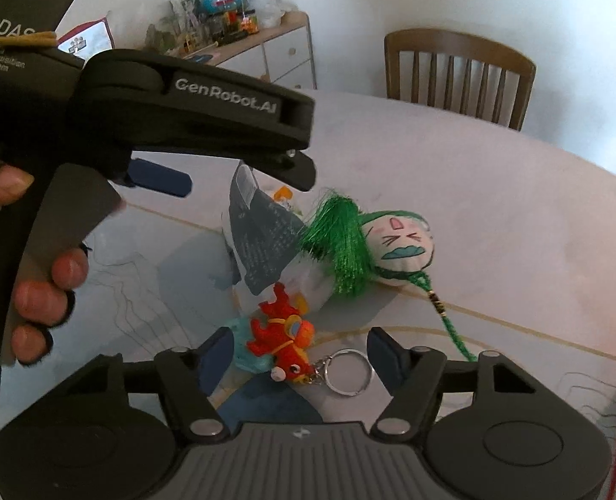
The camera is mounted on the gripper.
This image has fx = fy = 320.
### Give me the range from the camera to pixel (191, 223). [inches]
About 11.0 in

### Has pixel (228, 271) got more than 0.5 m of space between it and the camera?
No

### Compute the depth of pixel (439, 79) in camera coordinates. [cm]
About 81.3 cm

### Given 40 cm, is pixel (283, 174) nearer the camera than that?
Yes

